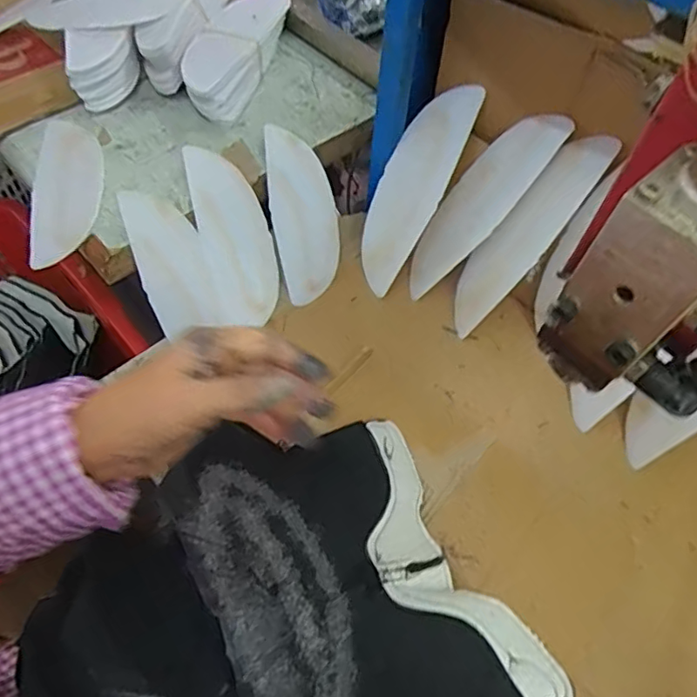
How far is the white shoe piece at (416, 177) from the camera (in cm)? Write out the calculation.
Edges: (472, 84), (374, 295)
Physical span ≈ 23.9 cm
Span in pixels = √((472 − 374)² + (295 − 84)²) = 233 px
Focal length ≈ 570 px
Depth = focal length × physical span ÷ span in pixels = 570 × 23.9 ÷ 233 = 58.5 cm
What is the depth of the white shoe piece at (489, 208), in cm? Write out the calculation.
Edges: (560, 115), (412, 298)
Physical span ≈ 23.7 cm
Span in pixels = √((560 − 412)² + (298 − 115)²) = 235 px
Depth = focal length × physical span ÷ span in pixels = 570 × 23.7 ÷ 235 = 57.5 cm
